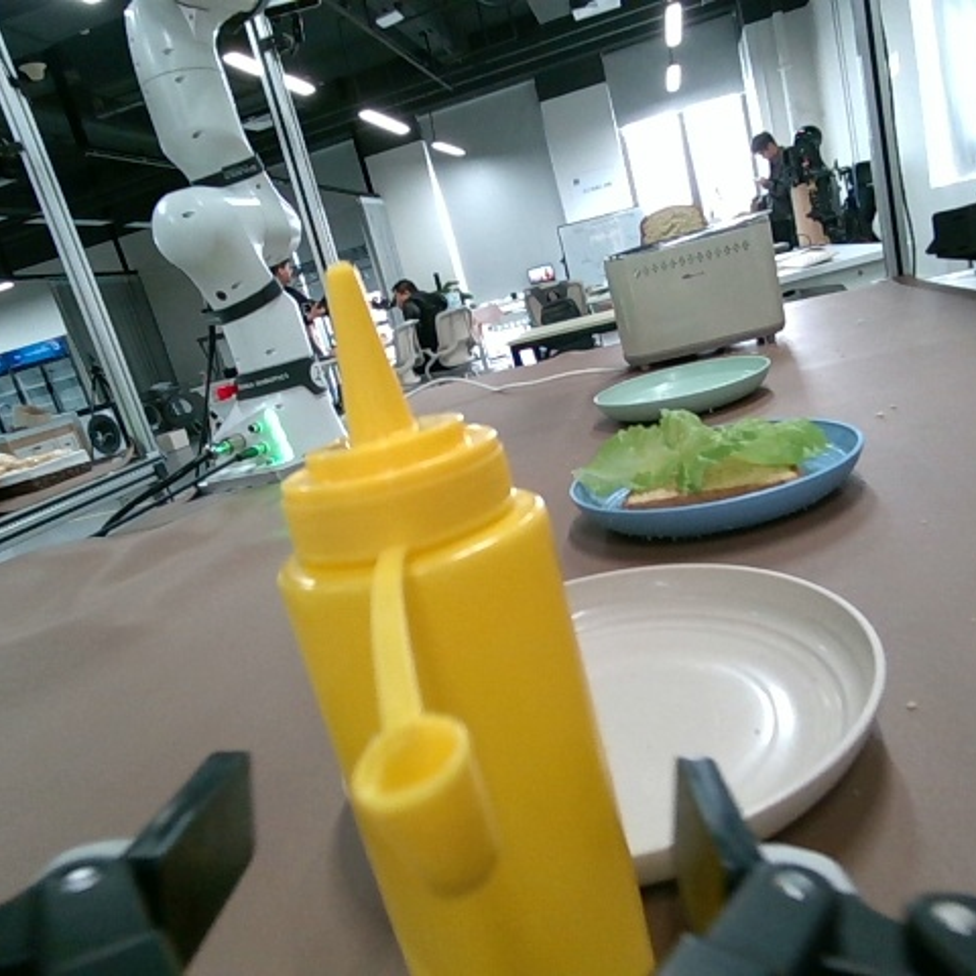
**Question:** Which way and how far, horizontally and vertically, to line the fingers up with the bottle at pixel (x=476, y=694)?
**Answer:** Right 0.004 m / up 0.036 m.

